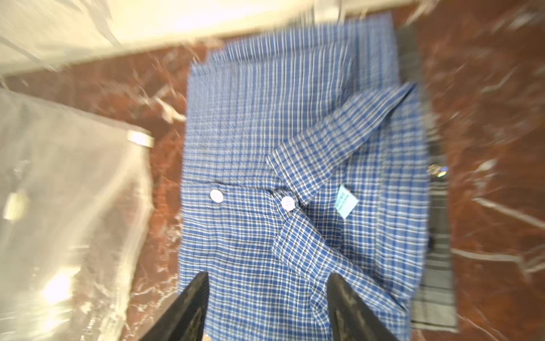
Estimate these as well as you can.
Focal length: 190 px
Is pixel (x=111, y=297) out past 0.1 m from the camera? Yes
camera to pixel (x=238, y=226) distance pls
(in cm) In camera coordinates, pixel (x=238, y=226) has a depth of 20.3 cm.
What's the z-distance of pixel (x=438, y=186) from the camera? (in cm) From the lens, pixel (x=438, y=186) is about 19.6 cm away.
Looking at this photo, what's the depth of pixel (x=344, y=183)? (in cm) Pixel (x=344, y=183) lies at roughly 16.8 cm from the camera.
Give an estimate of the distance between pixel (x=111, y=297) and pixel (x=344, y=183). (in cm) Measured point to point, pixel (x=111, y=297) and pixel (x=344, y=183) are 34.9 cm apart.
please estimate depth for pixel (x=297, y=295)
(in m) Along the camera's viewing axis, pixel (x=297, y=295) is 0.182 m out.
